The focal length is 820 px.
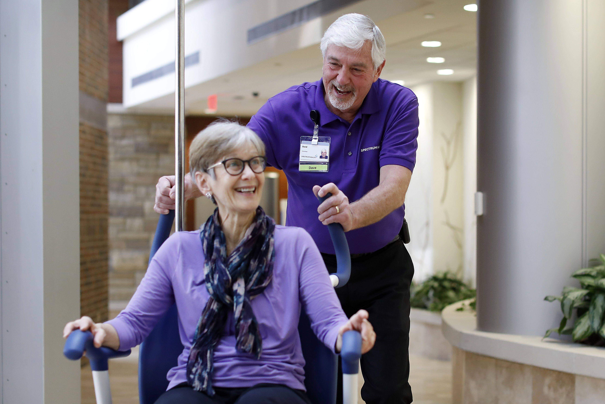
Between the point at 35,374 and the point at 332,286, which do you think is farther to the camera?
the point at 35,374

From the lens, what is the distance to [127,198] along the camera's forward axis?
514 inches

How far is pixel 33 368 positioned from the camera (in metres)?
3.68

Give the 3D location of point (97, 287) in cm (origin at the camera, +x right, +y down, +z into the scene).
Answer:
(-178, 74, 724)

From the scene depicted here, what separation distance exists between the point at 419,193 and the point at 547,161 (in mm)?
5929

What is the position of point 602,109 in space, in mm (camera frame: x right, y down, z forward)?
(1604, -496, 4282)

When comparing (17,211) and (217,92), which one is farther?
(217,92)

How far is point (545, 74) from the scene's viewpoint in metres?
4.26

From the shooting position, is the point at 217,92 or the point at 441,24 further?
the point at 217,92

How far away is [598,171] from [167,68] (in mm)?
7933

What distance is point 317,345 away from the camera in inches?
80.1

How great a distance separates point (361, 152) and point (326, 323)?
0.64m

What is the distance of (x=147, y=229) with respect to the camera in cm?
1303

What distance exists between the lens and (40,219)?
3.68 m

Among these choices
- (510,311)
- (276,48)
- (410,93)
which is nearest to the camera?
(410,93)

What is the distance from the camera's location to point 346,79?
2257mm

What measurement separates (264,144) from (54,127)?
195 centimetres

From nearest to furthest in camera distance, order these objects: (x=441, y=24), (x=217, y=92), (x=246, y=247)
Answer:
1. (x=246, y=247)
2. (x=441, y=24)
3. (x=217, y=92)

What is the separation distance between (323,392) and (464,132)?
8.06 meters

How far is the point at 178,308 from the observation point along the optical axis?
1973mm

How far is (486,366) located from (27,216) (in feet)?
8.20

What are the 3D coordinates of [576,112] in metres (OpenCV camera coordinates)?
(1.45, -0.47, 4.24)

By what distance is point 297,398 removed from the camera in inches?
72.8
